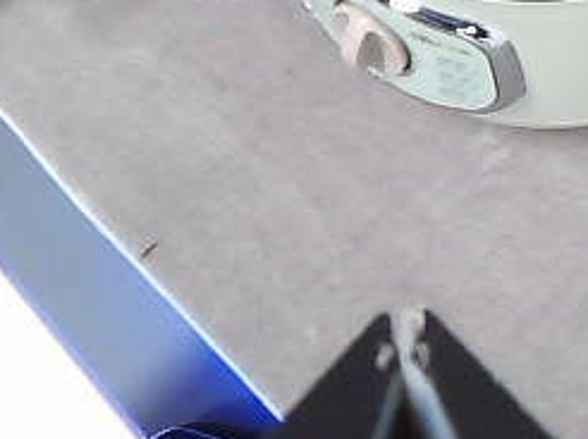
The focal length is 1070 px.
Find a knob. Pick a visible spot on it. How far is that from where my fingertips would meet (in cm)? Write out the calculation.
Where the fingertips would meet: at (405, 340), depth ≈ 13.4 cm
Knob: at (369, 46), depth ≈ 43.7 cm
Ahead = object depth - fingertip depth = 43.7 - 13.4 = 30.3 cm
Right of the fingertips ≈ -1.5 cm
Down from the fingertips ≈ -6.1 cm
Total distance = √(ahead² + right² + down²) = √(30.3² + (-1.5)² + (-6.1)²) = 30.9 cm
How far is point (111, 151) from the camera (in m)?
0.54
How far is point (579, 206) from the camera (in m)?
0.49
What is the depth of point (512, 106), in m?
0.46
